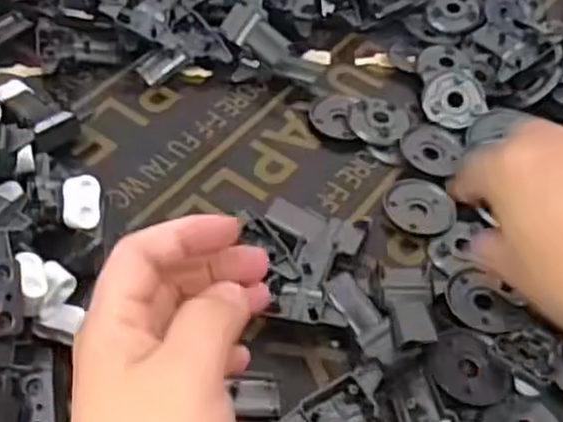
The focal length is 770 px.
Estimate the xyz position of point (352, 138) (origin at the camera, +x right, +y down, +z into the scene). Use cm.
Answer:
(4.7, -4.8, 50.7)

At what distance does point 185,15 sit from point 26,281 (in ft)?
0.87

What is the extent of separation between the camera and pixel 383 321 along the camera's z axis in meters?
0.41

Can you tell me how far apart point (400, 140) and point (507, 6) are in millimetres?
179

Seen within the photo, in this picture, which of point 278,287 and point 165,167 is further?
point 165,167

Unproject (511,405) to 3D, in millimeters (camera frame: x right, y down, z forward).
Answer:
(116, 99, 394)

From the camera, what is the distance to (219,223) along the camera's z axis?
31.3cm

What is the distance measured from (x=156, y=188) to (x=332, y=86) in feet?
0.50

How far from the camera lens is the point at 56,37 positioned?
0.52 metres

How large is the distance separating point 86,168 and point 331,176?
0.508 ft

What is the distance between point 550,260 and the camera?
297 millimetres

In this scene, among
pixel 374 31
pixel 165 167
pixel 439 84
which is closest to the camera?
pixel 165 167

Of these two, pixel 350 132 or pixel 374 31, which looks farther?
pixel 374 31

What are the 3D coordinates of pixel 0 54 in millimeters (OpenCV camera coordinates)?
(-199, -111, 533)

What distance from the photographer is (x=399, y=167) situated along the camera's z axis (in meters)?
0.49

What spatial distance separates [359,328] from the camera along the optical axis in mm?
403

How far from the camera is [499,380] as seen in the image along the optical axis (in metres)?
0.40

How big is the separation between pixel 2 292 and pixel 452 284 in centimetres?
24.0

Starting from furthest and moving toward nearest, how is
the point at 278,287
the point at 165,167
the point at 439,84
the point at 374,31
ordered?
the point at 374,31 > the point at 439,84 > the point at 165,167 > the point at 278,287

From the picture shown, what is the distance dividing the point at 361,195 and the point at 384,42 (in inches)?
5.99

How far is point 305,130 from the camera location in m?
0.51

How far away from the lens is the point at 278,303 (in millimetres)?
407
